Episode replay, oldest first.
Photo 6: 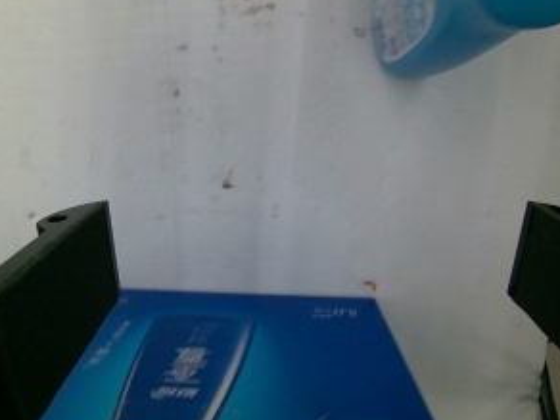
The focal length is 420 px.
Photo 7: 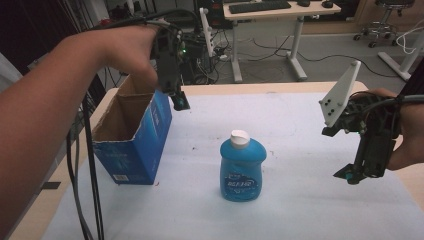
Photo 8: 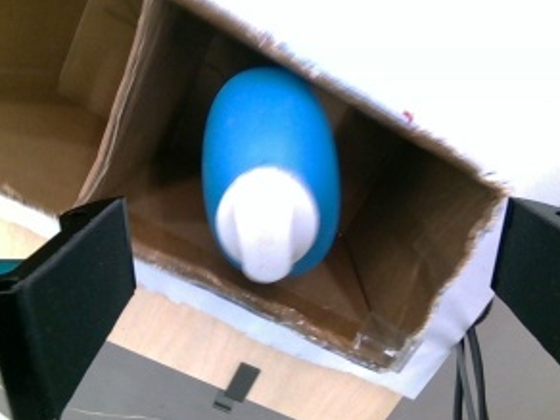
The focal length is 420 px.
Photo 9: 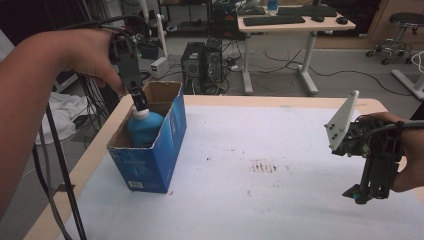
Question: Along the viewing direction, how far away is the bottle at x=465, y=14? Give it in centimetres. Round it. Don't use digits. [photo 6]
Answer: sixteen centimetres

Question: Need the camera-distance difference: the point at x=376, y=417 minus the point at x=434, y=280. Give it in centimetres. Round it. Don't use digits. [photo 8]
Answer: twenty-four centimetres

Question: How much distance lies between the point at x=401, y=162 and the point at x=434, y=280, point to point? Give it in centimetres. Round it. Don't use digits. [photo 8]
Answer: thirteen centimetres

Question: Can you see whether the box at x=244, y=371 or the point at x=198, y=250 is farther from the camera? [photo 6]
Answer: the point at x=198, y=250

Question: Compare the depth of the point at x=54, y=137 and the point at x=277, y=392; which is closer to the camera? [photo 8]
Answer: the point at x=54, y=137

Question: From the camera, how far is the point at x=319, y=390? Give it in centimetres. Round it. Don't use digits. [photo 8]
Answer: forty-two centimetres

